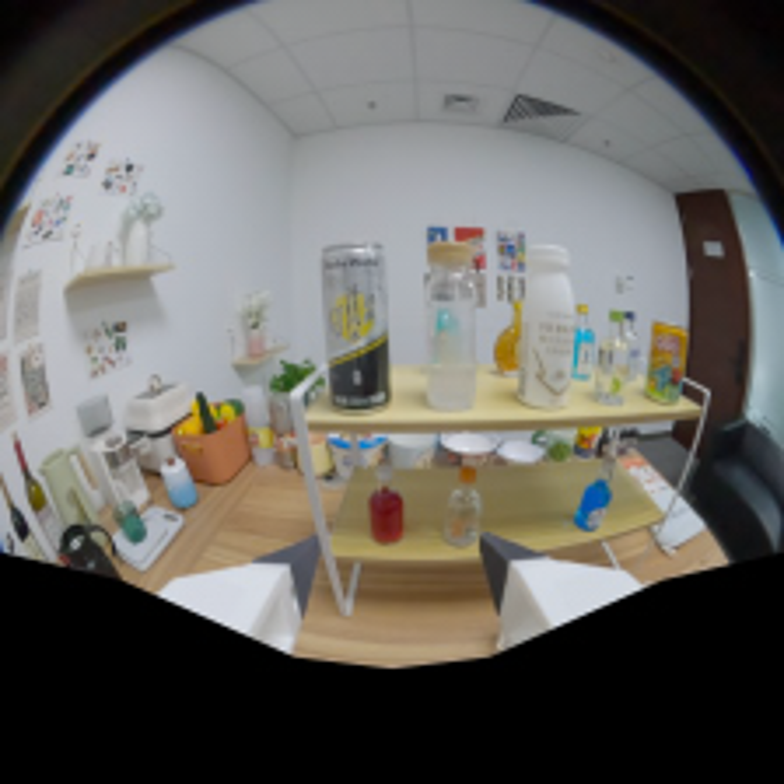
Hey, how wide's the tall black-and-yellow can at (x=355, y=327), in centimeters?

4.9 cm

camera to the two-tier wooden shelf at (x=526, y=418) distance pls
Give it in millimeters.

244 mm

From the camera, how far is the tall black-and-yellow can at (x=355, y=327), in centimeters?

23.8 cm

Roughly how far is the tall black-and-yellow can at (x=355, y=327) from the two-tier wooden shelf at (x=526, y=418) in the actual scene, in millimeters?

162 mm

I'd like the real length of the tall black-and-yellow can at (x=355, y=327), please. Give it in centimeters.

13.3 cm

